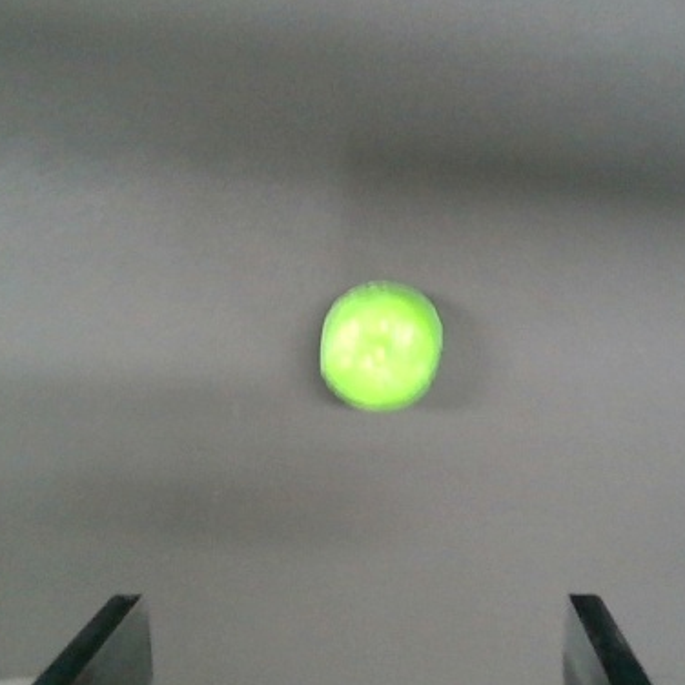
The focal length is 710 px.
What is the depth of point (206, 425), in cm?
46.4
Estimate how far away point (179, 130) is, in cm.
43.8
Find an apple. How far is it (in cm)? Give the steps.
Position in the image: (379, 345)
Edge pixels: (381, 283), (381, 410)
Size in pixels = 410 − 283 = 127 px
Physical size ≈ 7.2 cm
Distance = focal length × physical size / size in pixels = 710 × 7.2 / 127 = 40.3 cm
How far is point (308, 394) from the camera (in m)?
0.460
